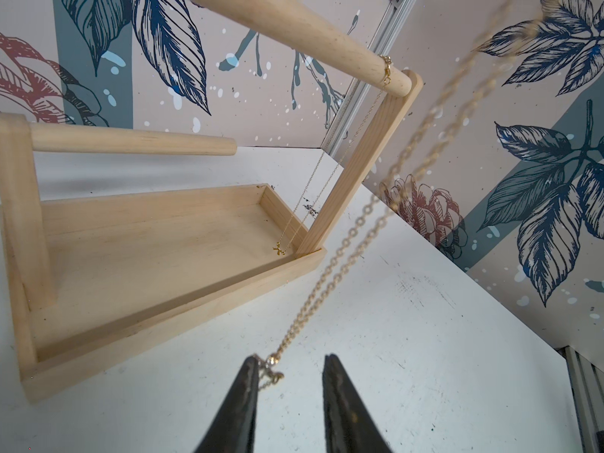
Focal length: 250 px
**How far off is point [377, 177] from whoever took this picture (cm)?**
76.9 centimeters

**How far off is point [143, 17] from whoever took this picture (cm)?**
34.2 centimeters

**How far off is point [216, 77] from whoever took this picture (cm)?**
46.7 centimeters

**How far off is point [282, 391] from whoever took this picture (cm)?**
24.0 centimeters

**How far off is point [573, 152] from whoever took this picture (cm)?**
49.2 centimeters

